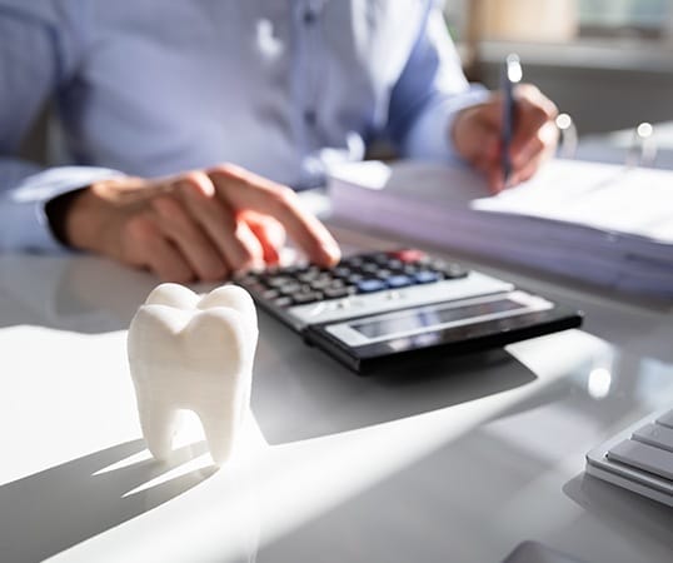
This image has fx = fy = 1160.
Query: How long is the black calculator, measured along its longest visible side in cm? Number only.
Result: 18.9
